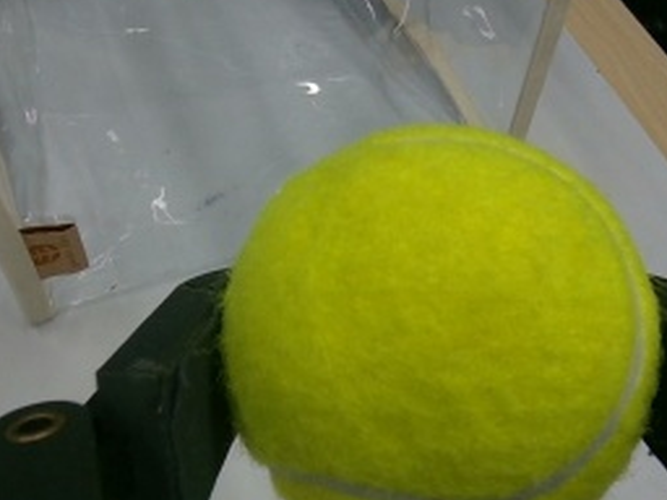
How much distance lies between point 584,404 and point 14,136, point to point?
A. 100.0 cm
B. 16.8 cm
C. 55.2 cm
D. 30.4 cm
D
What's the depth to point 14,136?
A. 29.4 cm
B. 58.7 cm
A
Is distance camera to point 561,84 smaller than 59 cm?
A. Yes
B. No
A
